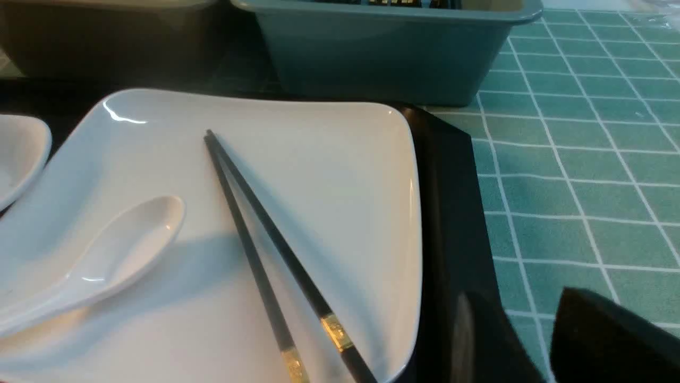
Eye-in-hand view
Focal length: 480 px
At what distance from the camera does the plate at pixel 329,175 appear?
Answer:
Approx. 329mm
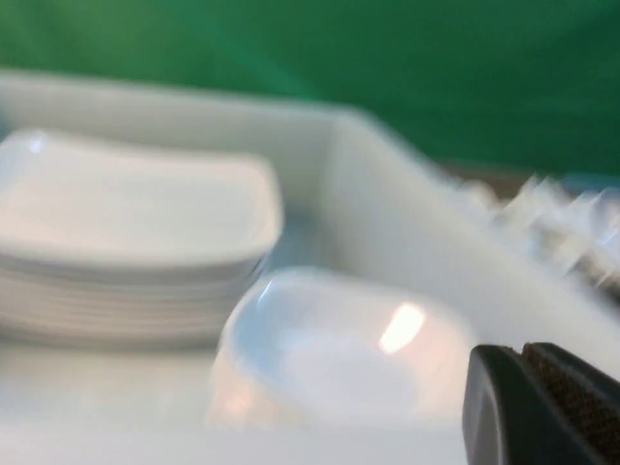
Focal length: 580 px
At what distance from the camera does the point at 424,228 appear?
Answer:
Approx. 431mm
